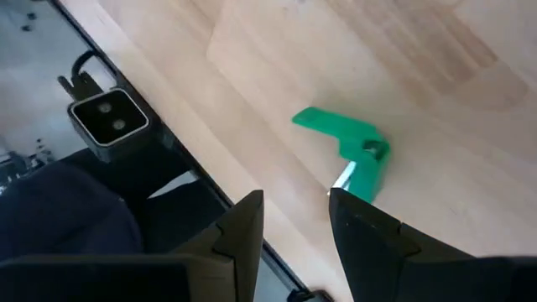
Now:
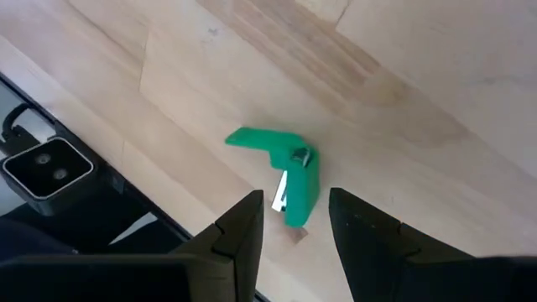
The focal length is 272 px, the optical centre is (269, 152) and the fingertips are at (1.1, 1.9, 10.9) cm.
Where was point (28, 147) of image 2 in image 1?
[92, 94]
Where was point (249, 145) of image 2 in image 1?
[317, 128]
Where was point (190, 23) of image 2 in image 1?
out of view
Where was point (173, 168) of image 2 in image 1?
[226, 135]
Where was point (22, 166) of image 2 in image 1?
[87, 112]
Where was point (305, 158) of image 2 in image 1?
[373, 150]
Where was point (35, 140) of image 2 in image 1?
[99, 88]
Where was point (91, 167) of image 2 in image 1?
[146, 122]
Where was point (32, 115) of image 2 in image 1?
[96, 62]
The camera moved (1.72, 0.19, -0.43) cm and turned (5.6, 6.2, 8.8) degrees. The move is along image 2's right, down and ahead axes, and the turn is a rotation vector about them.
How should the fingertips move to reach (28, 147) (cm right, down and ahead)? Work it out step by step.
In image 1: (92, 94)
Lens distortion: small, but the point shifts too little to triangulate reliably
Depth ≈ 21.2 cm
Right of the camera ≈ -19.1 cm
Down from the camera ≈ -0.4 cm
From the fingertips = (right, down, depth) - fingertips = (-19.1, -0.4, 21.2) - (1.1, 1.9, 10.9) = (-20.2, -2.3, 10.3) cm
Would the fingertips close on that exact spot? no
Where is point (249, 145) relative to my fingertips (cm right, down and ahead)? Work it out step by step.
In image 1: (317, 128)
Lens distortion: small
With the camera's turn undone = (317, 128) rotated by (-5.6, -6.2, -8.8) degrees = (285, 150)
Shift in x = 285 - 249 = 36 px
Pixels from centre = 285 - 269 = 16 px
Depth = (focal length * move right - pixels from centre * move ahead) / shift = (272 * 1.72 - 16 * (-0.43)) / 36 = (467.84 - (-6.88)) / 36 = 474.72 / 36 = 13.2 cm
Right of the camera = (x - centre x) * depth / focal length = (249 - 269) * 13.2 / 272 = -1.0 cm
Down from the camera = (y - centre y) * depth / focal length = (145 - 152) * 13.2 / 272 = -0.3 cm
From the fingertips = (right, down, depth) - fingertips = (-1.0, -0.3, 13.2) - (1.1, 1.9, 10.9) = (-2.1, -2.2, 2.3) cm
Would the fingertips close on that exact spot? no
